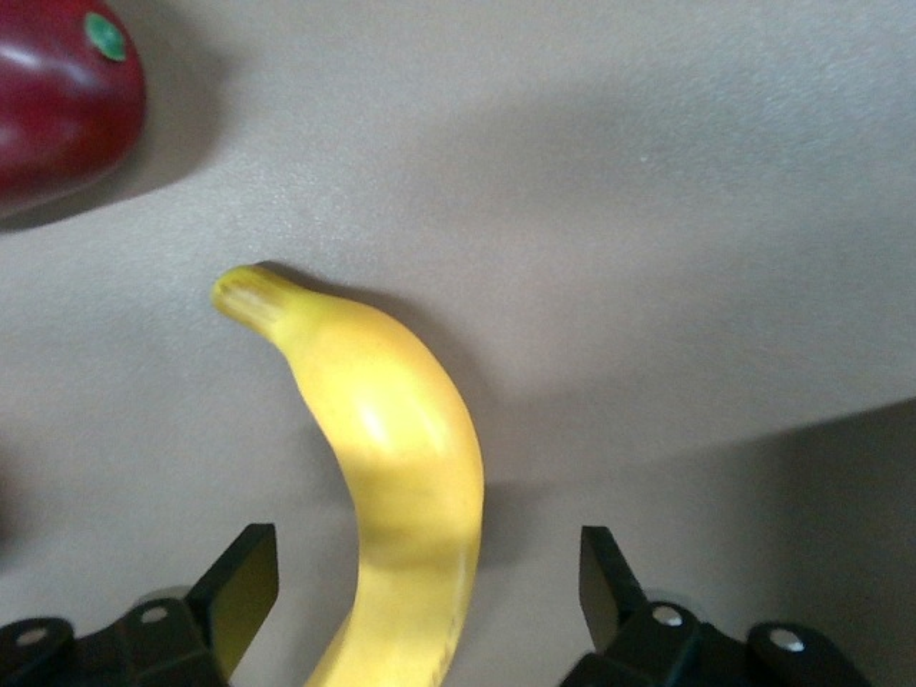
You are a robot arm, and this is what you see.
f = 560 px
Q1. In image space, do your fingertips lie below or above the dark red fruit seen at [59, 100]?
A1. below

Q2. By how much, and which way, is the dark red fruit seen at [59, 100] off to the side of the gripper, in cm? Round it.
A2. left 8cm

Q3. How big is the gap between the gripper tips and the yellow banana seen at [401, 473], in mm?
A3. 36mm

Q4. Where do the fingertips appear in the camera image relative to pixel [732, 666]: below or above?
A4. above

